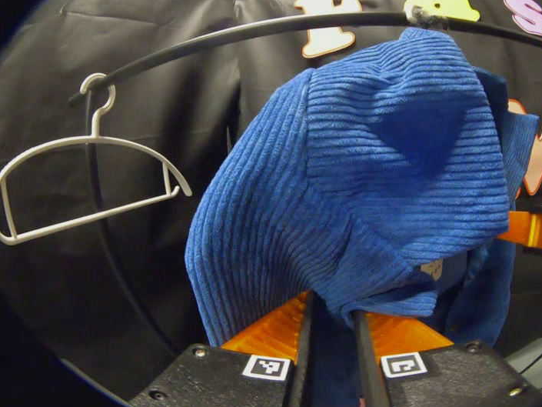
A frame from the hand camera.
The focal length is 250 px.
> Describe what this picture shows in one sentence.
A gripper with orange fingers holds a blue ribbed garment near a dark curved rail, with a white hanger hanging to the left against a black backdrop.
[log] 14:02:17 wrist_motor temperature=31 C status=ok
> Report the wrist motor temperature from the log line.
31 C
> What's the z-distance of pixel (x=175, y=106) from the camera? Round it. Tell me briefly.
The camera is separated from pixel (x=175, y=106) by 57 centimetres.
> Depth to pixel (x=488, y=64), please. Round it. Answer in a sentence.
The estimated depth of pixel (x=488, y=64) from the camera is 33 centimetres.
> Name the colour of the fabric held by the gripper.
The fabric is blue.
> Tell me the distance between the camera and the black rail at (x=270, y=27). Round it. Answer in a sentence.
The picture puts the black rail at (x=270, y=27) at a depth of 16 centimetres.
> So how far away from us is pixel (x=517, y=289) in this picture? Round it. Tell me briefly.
Pixel (x=517, y=289) is at a depth of 41 centimetres.
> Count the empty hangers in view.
One hanger.
